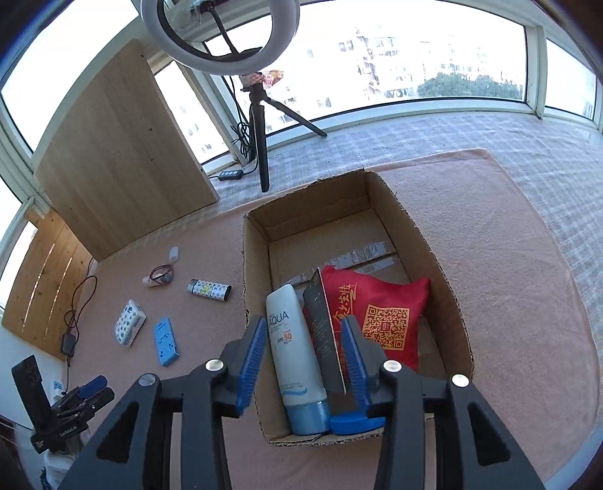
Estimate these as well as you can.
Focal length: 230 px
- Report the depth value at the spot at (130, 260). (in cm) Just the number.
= 47.6
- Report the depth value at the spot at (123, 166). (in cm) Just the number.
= 36.6
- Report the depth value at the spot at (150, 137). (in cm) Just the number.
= 33.4
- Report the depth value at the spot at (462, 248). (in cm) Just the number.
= 23.4
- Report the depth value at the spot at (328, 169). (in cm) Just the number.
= 39.2
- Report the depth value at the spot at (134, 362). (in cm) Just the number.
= 30.1
